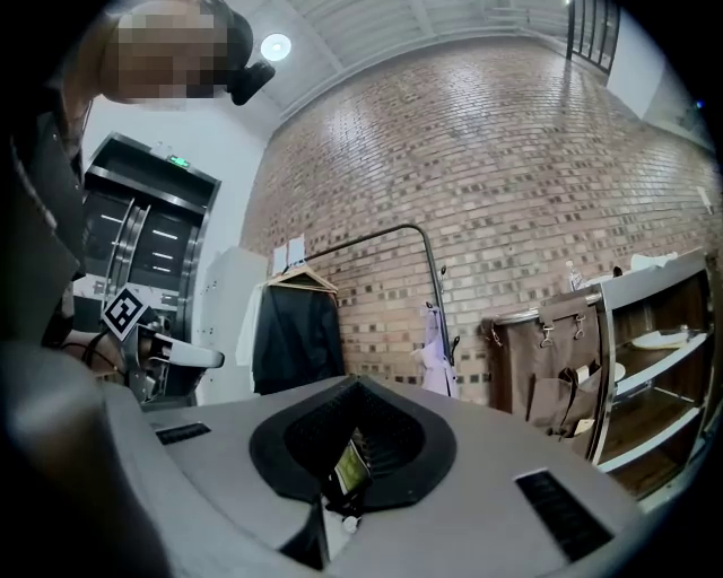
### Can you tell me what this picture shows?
It's a fisheye view of a room with a brick wall, a clothes rack, an apron hanging by a set of shelves, and a person with a blurred face at the upper left, with gripper-like equipment in the foreground.

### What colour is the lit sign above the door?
The lit sign is green.

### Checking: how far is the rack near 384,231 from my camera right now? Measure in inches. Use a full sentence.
In camera coordinates, the rack near 384,231 has a depth of 34.1 in.

